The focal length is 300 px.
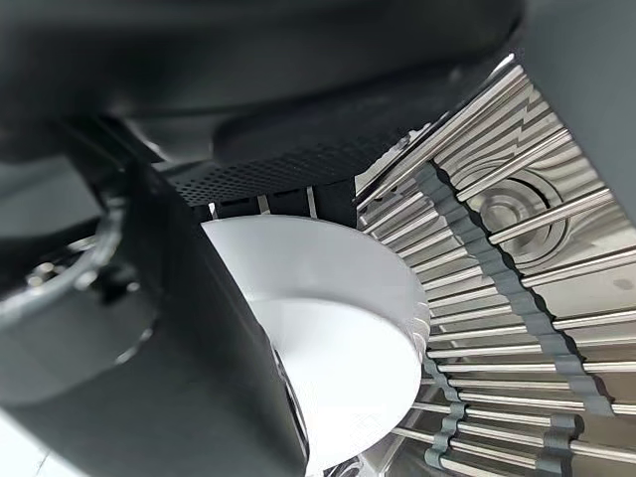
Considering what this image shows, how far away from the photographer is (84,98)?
4.2 centimetres

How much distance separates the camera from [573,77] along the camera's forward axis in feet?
0.29

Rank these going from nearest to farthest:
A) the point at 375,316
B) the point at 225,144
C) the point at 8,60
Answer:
the point at 8,60, the point at 225,144, the point at 375,316

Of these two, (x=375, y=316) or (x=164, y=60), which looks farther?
(x=375, y=316)

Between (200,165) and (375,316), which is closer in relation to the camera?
(200,165)

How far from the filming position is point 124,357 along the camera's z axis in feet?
0.15

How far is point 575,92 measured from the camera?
90 mm

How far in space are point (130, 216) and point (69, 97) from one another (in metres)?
0.02

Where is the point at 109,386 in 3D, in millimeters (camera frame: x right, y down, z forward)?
(-32, 21, 46)

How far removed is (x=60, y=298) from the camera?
0.130ft

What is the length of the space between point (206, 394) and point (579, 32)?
0.435ft

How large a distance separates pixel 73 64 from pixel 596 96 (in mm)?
124

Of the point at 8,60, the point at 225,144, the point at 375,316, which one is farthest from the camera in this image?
the point at 375,316

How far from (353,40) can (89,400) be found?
0.07 meters

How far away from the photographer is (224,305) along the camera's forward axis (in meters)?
0.06

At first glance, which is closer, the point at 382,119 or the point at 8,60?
the point at 8,60

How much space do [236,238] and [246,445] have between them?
0.194 ft

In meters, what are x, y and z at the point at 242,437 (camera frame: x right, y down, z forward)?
(-0.016, 0.040, 0.064)

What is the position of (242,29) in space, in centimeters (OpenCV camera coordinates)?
(-1.0, -3.0, 4.1)

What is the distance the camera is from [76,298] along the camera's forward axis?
4.0cm

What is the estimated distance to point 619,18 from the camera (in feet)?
0.25

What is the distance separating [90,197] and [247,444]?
58 mm

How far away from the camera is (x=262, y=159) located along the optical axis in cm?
6.6
